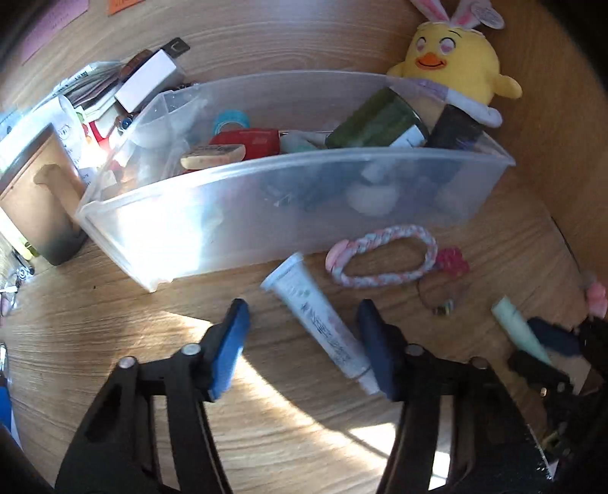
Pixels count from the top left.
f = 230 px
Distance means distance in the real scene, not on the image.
- the spot at pixel (243,271) to the spot at pixel (374,55) straight line: 0.37 meters.
- estimated depth of the spot at pixel (485,353): 0.10 meters.
- the spot at pixel (374,55) distance from lens: 0.26 meters.
- depth at the spot at pixel (440,90): 0.19 meters.
- estimated depth of the spot at pixel (336,62): 0.27 meters.
- distance camera to the spot at pixel (257,88): 0.18 meters.
- sensor-to-spot at pixel (243,271) distance: 0.14 meters.
- the spot at pixel (418,312) camera depth: 0.12 meters.
